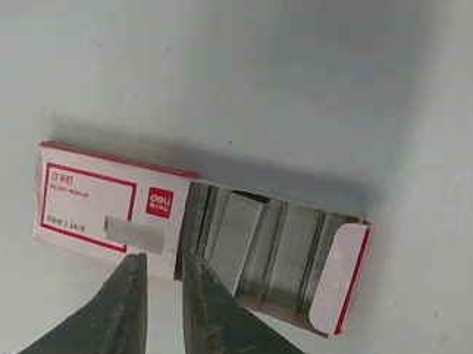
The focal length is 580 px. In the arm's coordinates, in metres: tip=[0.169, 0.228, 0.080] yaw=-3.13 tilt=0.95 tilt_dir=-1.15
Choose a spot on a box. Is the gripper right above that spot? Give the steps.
Box: pixel (287, 257)
Spot straight below the gripper: (237, 248)
Gap right in the image ~ 0.016 m
Gap up in the image ~ -0.003 m
Image right, in the arm's axes = (cos(yaw), sin(yaw)) = (cos(-3.13), sin(-3.13)) = (-1.000, -0.012)
Image up, in the arm's axes = (-sin(yaw), cos(yaw)) = (0.012, -1.000)
Move = gap right * image right + gap up * image up = 0.016 * (-1.000, -0.012) + (-0.003) * (0.012, -1.000) = (-0.016, 0.003) m
New position = tip + move = (0.169, 0.228) + (-0.016, 0.003) = (0.153, 0.231) m
Length of the move = sqrt((-0.016)**2 + 0.003**2) = 0.016 m
Lined up (within 0.02 m)? 0.016 < 0.02, so yes
